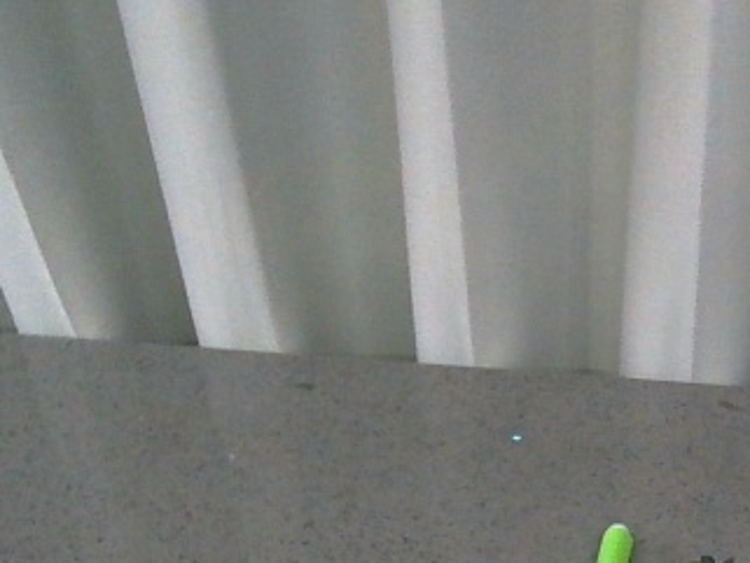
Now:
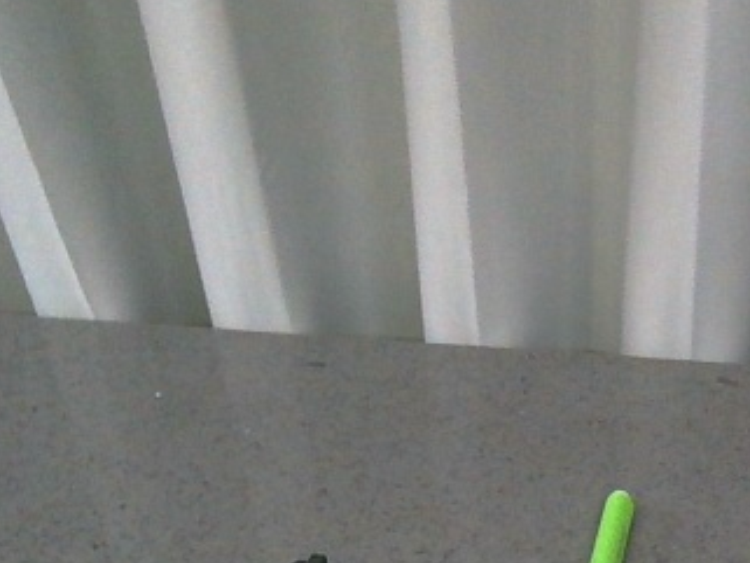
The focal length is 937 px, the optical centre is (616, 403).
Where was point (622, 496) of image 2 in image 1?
[620, 530]
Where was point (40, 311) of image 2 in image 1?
[21, 329]
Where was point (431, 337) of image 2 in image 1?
[423, 358]
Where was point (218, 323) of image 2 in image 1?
[204, 342]
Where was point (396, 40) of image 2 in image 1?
[387, 53]
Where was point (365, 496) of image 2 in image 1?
[353, 528]
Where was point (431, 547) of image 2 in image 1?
out of view
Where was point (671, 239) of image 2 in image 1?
[672, 259]
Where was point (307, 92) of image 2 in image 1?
[295, 105]
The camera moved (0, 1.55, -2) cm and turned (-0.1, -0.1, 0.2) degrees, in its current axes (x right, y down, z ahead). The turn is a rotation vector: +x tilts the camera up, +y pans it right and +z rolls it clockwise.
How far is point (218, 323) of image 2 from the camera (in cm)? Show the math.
In image 1: (204, 342)
Lens distortion: small
Corrected for the turn = (204, 342) rotated by (0.1, 0.1, -0.2) degrees = (206, 342)
Disparity in y = 342 - 323 = 19 px
Pixels from centre = 342 - 403 = -61 px
Depth = (focal length * move down - pixels from centre * move ahead) / disparity = (937 * 1.55 - (-61) * (-2)) / 19 = (1452.35 - 122) / 19 = 1330.35 / 19 = 70.0 cm
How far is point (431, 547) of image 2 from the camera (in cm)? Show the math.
In image 1: out of view, so can't triangulate
Depth by eye ~ 49.0 cm
